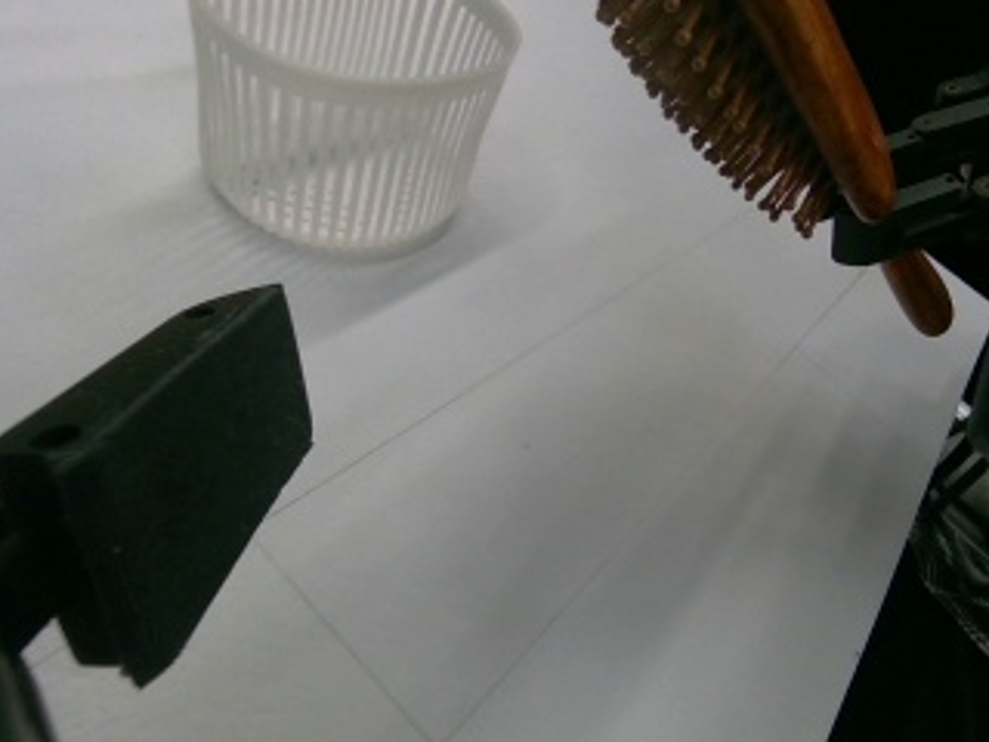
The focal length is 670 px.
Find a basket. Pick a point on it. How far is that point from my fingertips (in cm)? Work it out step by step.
Where the fingertips would meet: pixel (626, 342), depth ≈ 10.8 cm
Basket: pixel (347, 85), depth ≈ 23.7 cm
Forward = object depth − fingertip depth = 23.7 − 10.8 = 12.9 cm
Right of the fingertips ≈ -9.3 cm
Down from the fingertips ≈ -9.7 cm
Distance = √(forward² + right² + down²) = √(12.9² + (-9.3)² + (-9.7)²) = 18.6 cm
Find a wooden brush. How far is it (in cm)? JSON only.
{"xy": [798, 143], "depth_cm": 17.8}
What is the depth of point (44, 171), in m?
0.271
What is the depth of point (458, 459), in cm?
26.9
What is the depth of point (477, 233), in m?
0.358
